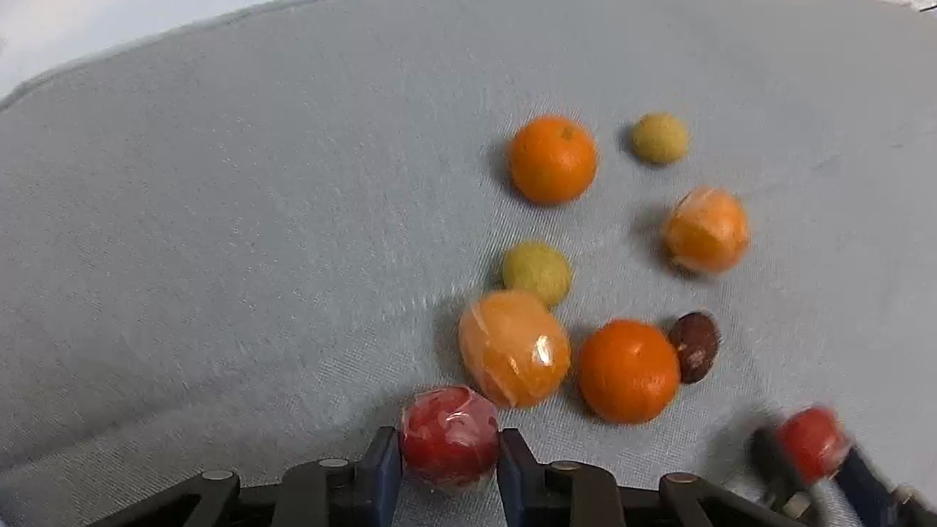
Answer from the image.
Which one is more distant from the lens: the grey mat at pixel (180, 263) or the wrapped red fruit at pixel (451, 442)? The grey mat.
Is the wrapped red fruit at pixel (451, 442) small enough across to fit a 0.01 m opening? No.
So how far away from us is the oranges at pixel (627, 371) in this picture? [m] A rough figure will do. About 0.17 m.
